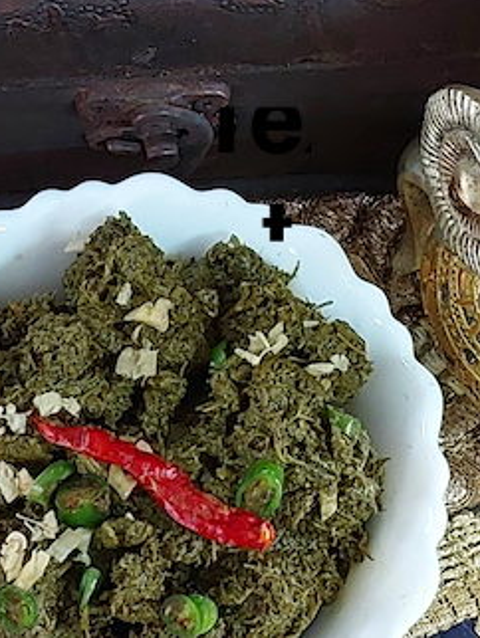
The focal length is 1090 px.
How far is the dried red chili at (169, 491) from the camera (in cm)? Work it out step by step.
Edges: (36, 416), (261, 551)
Physical size ≈ 6.0 cm
Apparent size = √((261 − 36)² + (551 − 416)²) = 262 px
Distance from the camera = focal length × physical size / apparent size = 1090 × 6.0 / 262 = 25.0 cm
